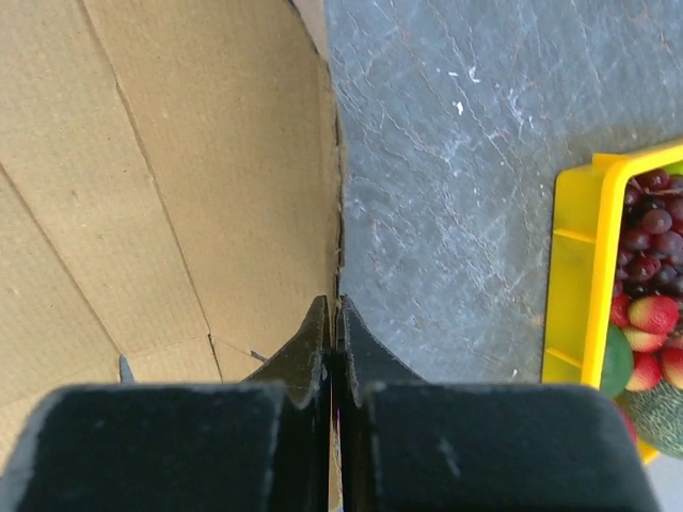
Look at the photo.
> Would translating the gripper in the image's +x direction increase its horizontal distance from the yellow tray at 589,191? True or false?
false
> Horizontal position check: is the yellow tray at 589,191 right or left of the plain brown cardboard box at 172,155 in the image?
right
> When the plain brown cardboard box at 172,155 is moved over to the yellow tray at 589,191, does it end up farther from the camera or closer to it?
farther
